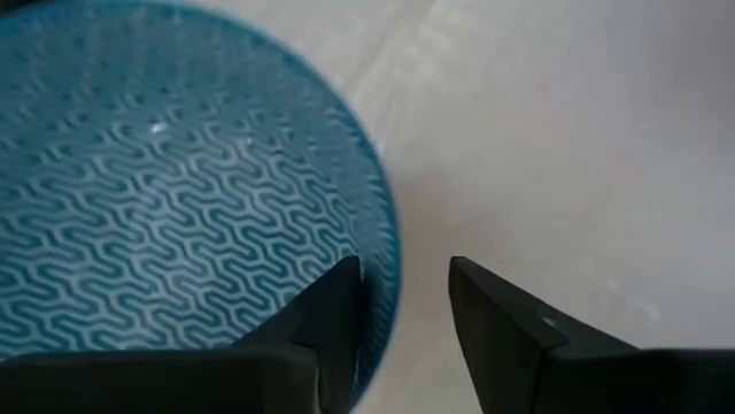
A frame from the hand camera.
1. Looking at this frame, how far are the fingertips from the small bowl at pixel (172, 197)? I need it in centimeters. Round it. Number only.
8
